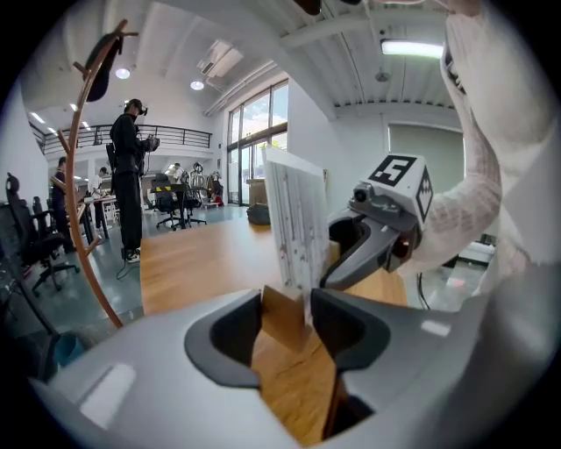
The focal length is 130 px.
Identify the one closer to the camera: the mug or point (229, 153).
I don't see any mug in this image.
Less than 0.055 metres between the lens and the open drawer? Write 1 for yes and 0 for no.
I can't find the open drawer in this picture.
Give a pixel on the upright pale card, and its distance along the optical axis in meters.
(299, 228), 0.1 metres
